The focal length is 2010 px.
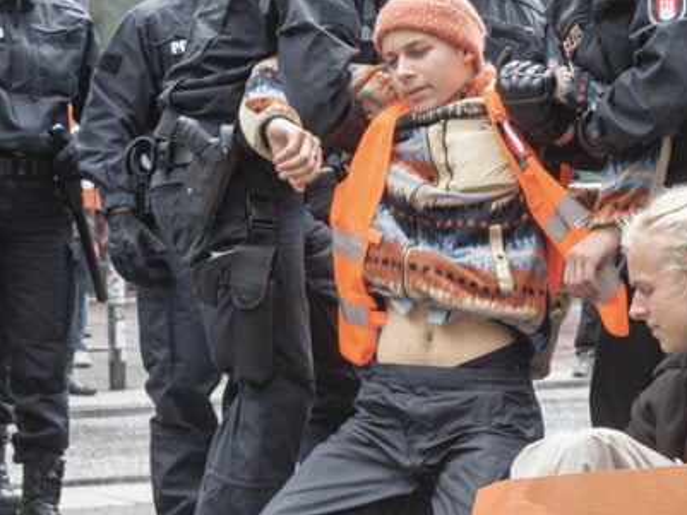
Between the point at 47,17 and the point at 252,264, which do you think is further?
the point at 47,17

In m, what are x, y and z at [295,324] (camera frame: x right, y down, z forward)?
(-0.13, 0.18, 5.27)

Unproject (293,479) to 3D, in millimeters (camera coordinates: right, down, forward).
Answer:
(-112, 505, 4564)

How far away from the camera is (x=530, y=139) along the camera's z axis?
4680 millimetres

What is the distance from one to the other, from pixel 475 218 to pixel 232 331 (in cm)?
94

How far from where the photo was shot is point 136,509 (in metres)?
7.60

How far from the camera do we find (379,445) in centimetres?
452

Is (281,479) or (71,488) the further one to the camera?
(71,488)

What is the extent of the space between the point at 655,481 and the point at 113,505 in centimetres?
452

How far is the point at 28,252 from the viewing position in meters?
6.89

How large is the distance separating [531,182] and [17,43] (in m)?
2.94

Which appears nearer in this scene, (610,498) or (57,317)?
(610,498)

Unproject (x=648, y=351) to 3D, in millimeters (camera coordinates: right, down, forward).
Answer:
(749, 231, 4900)

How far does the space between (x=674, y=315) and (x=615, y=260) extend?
0.49 metres

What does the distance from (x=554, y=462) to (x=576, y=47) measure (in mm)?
1433

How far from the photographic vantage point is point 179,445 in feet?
20.9

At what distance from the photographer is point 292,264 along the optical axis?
5.37 meters

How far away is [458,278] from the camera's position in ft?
14.7

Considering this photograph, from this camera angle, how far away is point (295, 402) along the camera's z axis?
5263 mm

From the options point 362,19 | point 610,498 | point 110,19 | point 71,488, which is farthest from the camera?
point 110,19

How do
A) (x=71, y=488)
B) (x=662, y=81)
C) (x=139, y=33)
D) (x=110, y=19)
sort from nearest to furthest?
(x=662, y=81) < (x=139, y=33) < (x=71, y=488) < (x=110, y=19)

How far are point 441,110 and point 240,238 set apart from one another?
92 cm

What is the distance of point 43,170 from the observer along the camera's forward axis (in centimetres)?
691
